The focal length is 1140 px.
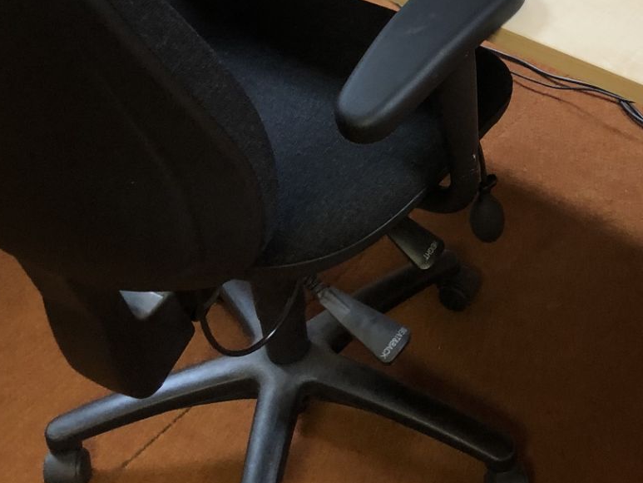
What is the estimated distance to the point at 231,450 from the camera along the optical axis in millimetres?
1638

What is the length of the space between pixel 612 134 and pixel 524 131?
0.16 m

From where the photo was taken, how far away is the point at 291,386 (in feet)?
5.08

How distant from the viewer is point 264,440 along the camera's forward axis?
1512 mm

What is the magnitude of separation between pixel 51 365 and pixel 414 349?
1.72ft

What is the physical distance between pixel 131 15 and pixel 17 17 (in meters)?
0.08

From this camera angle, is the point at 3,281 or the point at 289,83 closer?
the point at 289,83

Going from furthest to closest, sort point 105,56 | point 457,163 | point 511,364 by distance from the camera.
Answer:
point 511,364 > point 457,163 > point 105,56

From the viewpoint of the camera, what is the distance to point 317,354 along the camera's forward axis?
5.14 ft

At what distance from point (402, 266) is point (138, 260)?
758 mm

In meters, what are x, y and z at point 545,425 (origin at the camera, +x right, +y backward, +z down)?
(0.31, -1.59, 0.25)

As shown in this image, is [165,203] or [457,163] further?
[457,163]

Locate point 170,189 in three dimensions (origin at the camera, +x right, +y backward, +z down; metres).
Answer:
(-0.12, -0.98, -0.04)

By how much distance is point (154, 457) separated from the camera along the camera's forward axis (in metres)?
1.65

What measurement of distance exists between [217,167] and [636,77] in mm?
357

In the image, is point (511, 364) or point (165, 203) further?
point (511, 364)

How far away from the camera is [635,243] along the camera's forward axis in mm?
1795

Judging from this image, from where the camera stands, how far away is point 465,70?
1.07 meters

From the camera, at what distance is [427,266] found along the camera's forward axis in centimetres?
131

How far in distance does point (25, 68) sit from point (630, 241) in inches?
45.9

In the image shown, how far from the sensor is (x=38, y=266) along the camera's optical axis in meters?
1.13

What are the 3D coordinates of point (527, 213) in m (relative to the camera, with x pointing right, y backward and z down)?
(0.34, -1.87, -0.04)

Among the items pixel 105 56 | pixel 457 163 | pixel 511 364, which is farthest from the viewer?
pixel 511 364
